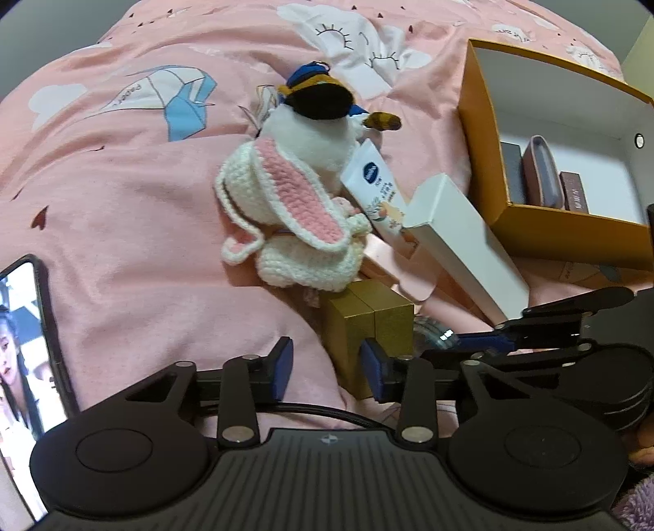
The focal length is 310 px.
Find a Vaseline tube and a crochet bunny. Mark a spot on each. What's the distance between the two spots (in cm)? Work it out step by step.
Vaseline tube: at (380, 192), depth: about 23.0 cm
Crochet bunny: at (286, 213), depth: about 15.4 cm
Difference in the image plane: about 7.0 cm
Depth difference = 23.0 - 15.4 = 7.6 cm
Straight-line distance = sqrt(difference in the image plane^2 + depth difference^2) = sqrt(7.0^2 + 7.6^2) = 10.3 cm
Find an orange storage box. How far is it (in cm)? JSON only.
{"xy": [572, 237], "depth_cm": 21.0}
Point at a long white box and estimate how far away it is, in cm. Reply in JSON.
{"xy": [462, 241], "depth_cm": 20.4}
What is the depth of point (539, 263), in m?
0.27
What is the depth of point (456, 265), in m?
0.20
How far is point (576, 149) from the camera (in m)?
0.29
